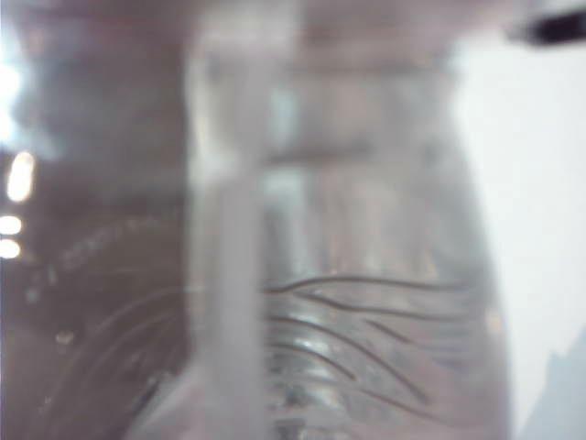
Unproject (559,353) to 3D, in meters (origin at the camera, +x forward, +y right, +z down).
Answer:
(0.162, 0.100, 0.051)

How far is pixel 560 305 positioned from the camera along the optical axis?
6.28 inches

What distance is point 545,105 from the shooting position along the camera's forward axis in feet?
0.517

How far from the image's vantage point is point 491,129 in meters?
0.188

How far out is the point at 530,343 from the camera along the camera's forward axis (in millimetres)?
177

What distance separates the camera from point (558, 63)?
15.0cm

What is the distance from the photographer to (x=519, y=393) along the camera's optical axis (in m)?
0.187

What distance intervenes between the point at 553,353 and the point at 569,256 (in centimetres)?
4.1

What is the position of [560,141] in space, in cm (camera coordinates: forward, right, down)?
(15.2, 9.5, -2.9)

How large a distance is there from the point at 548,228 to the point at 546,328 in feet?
0.133

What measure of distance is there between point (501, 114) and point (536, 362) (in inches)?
4.19

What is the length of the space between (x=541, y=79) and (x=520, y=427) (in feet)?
0.491

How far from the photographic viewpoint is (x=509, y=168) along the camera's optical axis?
0.588 ft

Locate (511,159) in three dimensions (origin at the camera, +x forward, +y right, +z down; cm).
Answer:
(17.8, 9.0, -2.6)

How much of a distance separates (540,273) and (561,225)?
0.076 feet

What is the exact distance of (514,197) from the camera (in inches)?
7.02

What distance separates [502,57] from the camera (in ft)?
0.581

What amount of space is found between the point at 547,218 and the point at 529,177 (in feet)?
0.060
